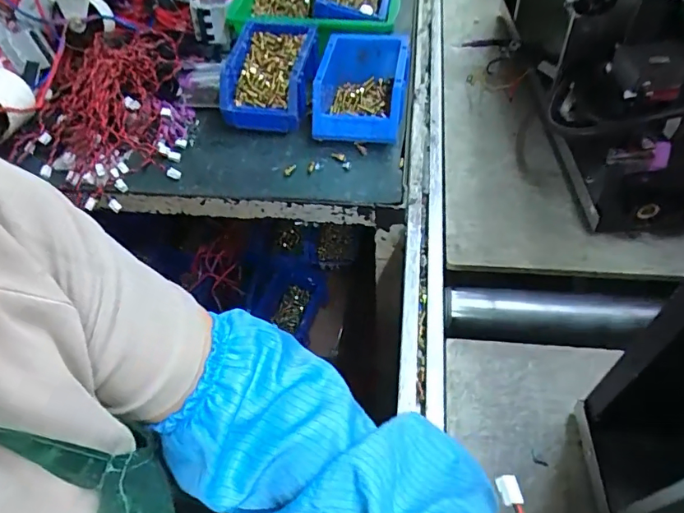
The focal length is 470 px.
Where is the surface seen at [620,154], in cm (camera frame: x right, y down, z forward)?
(33.6, -12.3, 57.1)

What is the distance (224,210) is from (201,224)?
38.8 centimetres

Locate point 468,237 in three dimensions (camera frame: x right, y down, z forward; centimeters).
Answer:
(14.3, -2.2, 53.6)

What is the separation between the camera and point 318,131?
58.4 centimetres

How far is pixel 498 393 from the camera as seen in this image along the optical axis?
425mm

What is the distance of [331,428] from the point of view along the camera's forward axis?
292 millimetres

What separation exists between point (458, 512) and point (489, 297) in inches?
11.12

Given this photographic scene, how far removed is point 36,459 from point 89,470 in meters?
0.023

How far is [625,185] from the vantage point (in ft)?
1.537

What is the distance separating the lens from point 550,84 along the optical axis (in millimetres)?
679

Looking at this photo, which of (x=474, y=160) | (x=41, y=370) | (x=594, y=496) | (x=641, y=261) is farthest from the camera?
(x=474, y=160)

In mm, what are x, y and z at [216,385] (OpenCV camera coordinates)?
(-72, 74, 273)

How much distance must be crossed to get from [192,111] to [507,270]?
46.6 cm

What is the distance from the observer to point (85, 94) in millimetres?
619

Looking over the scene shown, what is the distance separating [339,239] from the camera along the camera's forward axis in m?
0.986

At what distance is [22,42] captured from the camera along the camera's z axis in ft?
2.229

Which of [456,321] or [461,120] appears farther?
[461,120]

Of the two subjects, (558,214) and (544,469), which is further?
(558,214)

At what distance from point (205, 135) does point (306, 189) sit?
0.178 meters

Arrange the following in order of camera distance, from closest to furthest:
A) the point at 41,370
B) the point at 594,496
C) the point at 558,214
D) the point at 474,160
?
the point at 41,370 → the point at 594,496 → the point at 558,214 → the point at 474,160

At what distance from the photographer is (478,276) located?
1.694 ft

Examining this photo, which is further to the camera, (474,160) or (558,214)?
(474,160)

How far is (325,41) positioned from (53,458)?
23.63 inches
